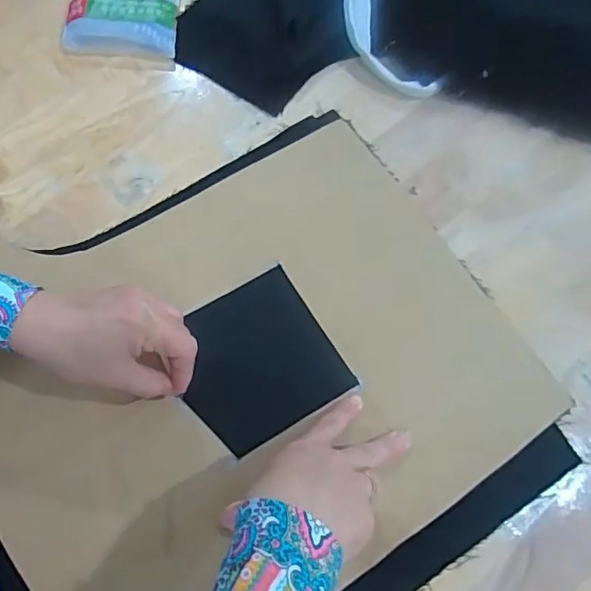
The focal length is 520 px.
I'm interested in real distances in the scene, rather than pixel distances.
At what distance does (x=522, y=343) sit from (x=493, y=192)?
14.1 centimetres

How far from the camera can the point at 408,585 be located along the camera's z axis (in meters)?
0.381

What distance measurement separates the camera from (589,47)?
0.521 m

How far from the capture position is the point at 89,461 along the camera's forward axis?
361mm

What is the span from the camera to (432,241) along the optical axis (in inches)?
18.69

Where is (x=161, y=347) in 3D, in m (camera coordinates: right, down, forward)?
(-0.092, 0.035, 0.336)

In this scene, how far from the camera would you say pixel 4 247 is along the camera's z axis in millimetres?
407

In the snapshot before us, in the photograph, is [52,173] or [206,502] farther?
[52,173]

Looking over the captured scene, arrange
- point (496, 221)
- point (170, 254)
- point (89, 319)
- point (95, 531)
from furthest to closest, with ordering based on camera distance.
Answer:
point (496, 221), point (170, 254), point (95, 531), point (89, 319)

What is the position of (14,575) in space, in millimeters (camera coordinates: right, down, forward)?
(-195, 193, 329)

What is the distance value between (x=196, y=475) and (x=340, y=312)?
172mm

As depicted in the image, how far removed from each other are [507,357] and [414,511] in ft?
0.475

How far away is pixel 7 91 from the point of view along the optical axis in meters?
0.470

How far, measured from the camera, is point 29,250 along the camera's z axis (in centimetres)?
41.1

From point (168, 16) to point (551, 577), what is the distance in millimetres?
578

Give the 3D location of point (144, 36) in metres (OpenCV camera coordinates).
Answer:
(-0.153, -0.255, 0.494)

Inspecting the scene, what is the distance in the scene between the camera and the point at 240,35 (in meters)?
0.510

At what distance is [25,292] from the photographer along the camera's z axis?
319mm

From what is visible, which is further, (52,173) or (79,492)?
(52,173)

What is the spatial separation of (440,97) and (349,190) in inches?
5.61

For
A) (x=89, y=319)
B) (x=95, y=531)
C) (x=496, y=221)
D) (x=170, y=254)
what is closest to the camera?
(x=89, y=319)

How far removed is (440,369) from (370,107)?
257mm
